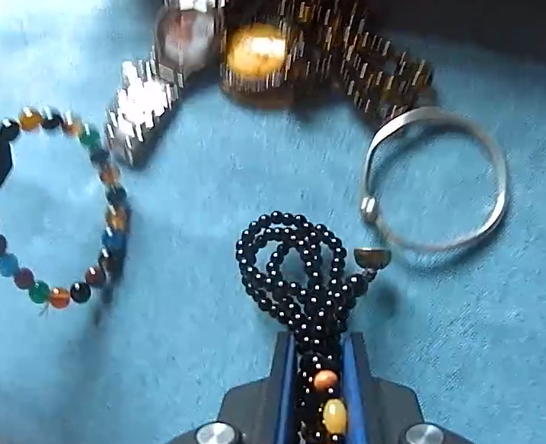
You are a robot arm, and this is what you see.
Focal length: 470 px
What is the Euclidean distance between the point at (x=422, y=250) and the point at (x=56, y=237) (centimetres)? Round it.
14
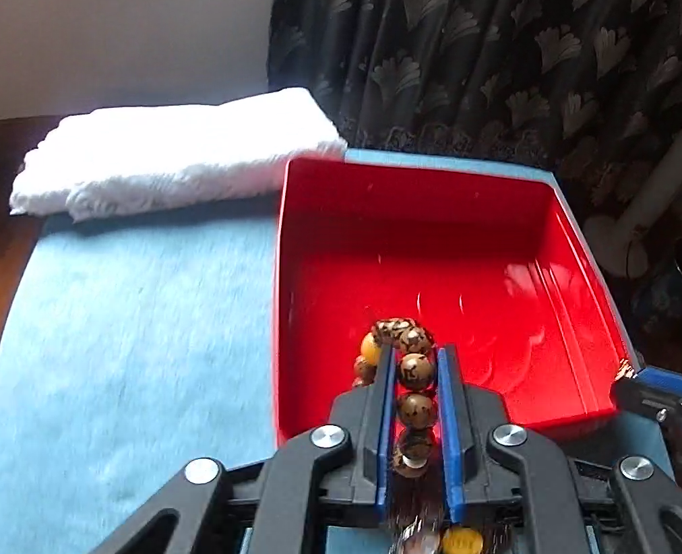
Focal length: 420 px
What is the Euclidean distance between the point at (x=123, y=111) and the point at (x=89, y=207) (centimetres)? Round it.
14
